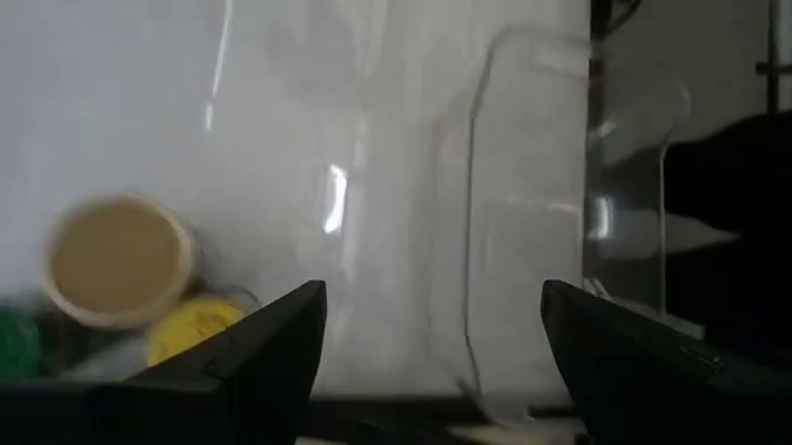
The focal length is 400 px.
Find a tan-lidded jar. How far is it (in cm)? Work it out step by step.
Location: (119, 266)
Edges: (110, 328), (131, 194)
Size in pixels = sqrt((131 - 110)^2 + (328 - 194)^2) = 136 px
Actual size ≈ 6.0 cm
Depth = focal length * actual size / size in pixels = 400 * 6.0 / 136 = 17.6 cm
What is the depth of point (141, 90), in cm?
28.4
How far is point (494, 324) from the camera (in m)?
0.355
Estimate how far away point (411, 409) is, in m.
0.319
